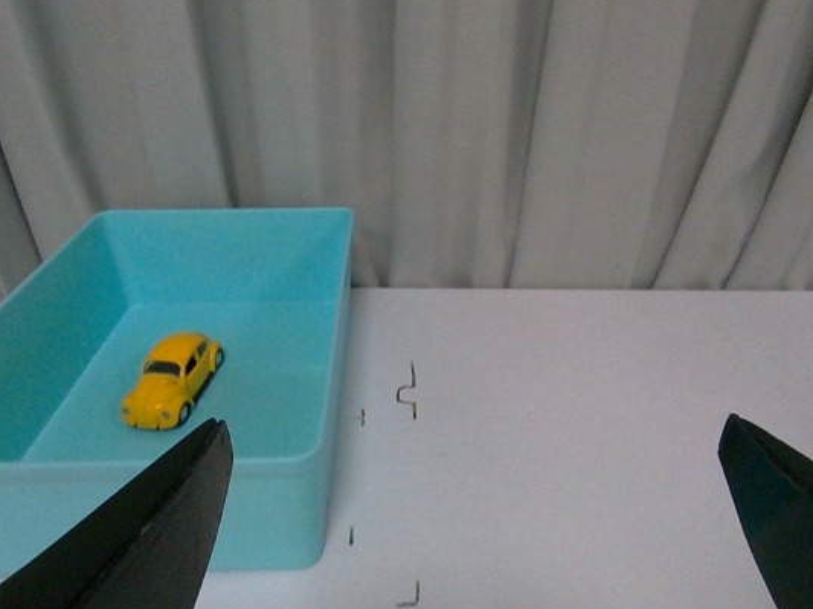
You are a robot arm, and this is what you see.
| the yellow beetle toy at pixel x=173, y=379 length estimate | 82 mm. |
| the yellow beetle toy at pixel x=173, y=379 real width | 45 mm. |
